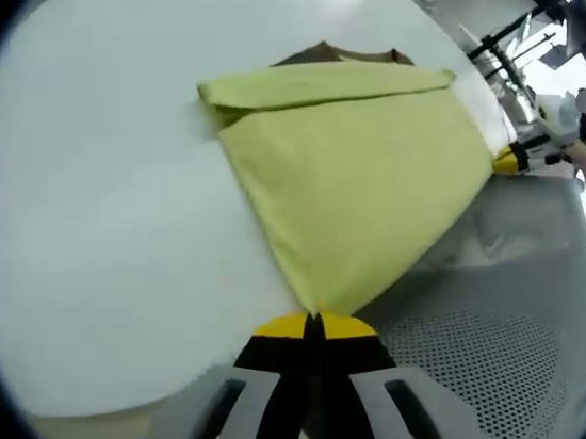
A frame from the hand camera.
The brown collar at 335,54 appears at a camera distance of 7.0 in.
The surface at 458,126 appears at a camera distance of 8.8 in.
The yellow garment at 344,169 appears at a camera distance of 5.7 in.
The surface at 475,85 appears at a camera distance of 14.1 in.
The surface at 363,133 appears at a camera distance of 6.2 in.
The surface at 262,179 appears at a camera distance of 5.0 in.
